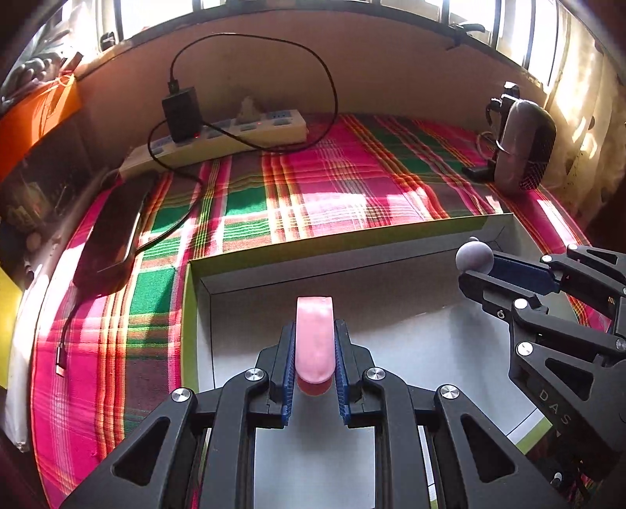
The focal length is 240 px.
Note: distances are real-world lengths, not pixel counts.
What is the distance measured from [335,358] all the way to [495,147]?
50.9cm

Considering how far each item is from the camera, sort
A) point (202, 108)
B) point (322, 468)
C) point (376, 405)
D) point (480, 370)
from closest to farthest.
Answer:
point (376, 405) → point (322, 468) → point (480, 370) → point (202, 108)

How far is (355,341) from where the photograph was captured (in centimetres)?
12.7

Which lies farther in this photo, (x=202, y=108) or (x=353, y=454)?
(x=202, y=108)

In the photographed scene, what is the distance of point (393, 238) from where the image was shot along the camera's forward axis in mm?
138

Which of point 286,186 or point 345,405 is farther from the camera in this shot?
point 286,186

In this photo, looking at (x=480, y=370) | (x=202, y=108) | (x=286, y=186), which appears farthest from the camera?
(x=202, y=108)

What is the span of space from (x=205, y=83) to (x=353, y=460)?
0.46m

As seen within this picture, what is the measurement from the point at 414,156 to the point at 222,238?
0.25 m

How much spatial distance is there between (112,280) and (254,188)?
0.15 metres

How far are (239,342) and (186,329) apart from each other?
0.118 feet

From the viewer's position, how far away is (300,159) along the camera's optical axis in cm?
24.4

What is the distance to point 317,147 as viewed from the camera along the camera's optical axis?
10.43 inches

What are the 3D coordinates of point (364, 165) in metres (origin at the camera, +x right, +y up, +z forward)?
(0.055, 0.107, 0.238)

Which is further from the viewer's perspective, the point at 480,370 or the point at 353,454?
the point at 480,370

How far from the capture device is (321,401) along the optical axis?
0.354 ft

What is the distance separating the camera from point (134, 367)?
0.11 metres

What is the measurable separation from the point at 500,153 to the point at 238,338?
329 mm

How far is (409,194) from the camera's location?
0.685 feet

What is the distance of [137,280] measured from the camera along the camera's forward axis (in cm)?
15.0

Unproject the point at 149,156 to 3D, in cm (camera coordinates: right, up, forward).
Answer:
(-20.8, 13.9, 23.1)

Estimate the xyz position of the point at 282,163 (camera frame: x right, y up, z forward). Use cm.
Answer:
(-3.3, 10.9, 23.9)

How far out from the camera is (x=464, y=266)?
126mm
